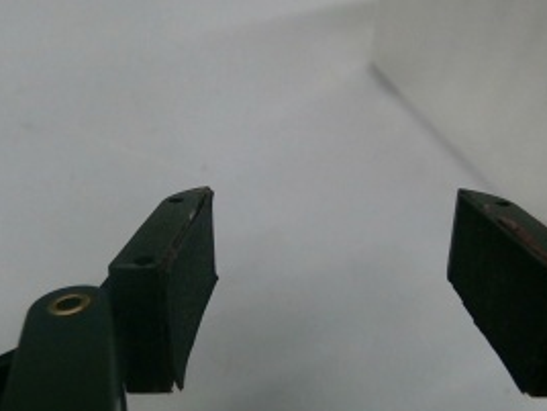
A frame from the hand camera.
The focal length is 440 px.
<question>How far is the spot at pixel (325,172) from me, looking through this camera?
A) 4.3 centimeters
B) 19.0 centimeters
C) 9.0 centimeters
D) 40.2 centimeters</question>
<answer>B</answer>
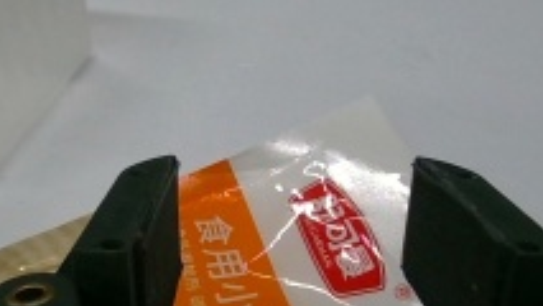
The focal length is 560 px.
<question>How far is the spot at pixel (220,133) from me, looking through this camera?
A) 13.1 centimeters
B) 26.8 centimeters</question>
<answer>B</answer>
